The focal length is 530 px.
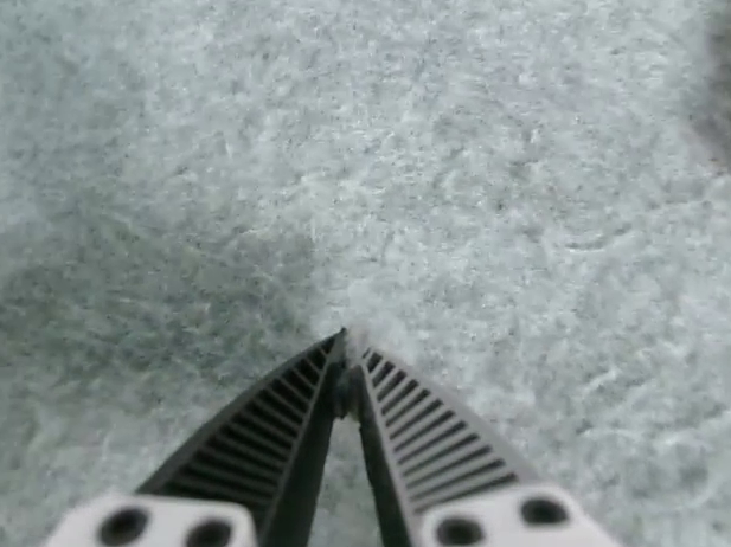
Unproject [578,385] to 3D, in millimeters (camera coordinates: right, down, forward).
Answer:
(65, 34, 162)

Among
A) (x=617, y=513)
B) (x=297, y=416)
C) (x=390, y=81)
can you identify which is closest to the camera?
(x=297, y=416)

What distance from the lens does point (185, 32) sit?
0.18 meters

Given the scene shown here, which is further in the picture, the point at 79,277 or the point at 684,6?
the point at 684,6

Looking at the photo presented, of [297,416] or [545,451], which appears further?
[545,451]

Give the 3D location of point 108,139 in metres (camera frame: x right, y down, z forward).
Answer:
(-0.083, -0.043, 0.173)

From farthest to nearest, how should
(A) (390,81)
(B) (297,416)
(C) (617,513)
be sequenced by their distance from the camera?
1. (A) (390,81)
2. (C) (617,513)
3. (B) (297,416)

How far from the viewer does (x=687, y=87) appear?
0.18 metres

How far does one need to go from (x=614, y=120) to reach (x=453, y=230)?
0.225 feet

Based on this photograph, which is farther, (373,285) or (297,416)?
(373,285)

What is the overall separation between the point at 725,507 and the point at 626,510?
0.100 feet

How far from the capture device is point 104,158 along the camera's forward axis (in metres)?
0.17

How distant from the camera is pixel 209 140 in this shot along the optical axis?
17.4 cm

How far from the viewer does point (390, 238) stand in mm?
169

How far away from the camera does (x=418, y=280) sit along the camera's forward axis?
0.17 meters

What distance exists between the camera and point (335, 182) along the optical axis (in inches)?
6.78

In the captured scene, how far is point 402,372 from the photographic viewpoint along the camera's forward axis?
11.6cm

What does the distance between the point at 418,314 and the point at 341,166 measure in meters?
0.05

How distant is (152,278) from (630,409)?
150 millimetres

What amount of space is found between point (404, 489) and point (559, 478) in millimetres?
93

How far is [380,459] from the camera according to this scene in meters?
0.10

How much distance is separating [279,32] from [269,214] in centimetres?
6.5

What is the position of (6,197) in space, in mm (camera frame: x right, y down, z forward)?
(-113, -24, 168)
